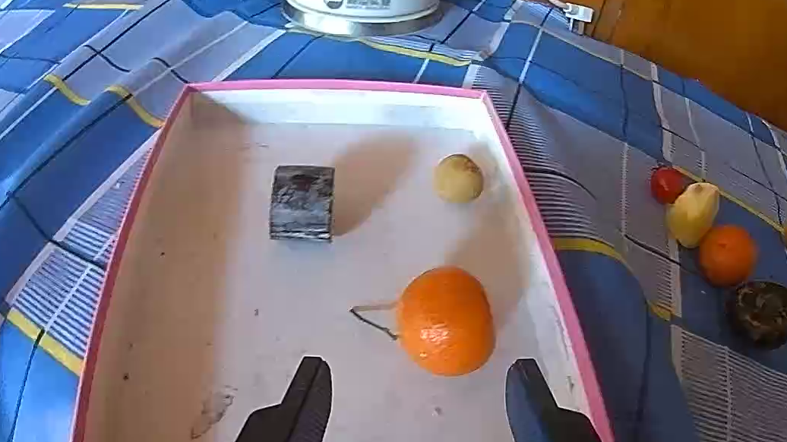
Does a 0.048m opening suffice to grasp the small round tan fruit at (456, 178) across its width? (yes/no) yes
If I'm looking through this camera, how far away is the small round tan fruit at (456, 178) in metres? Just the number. 0.237
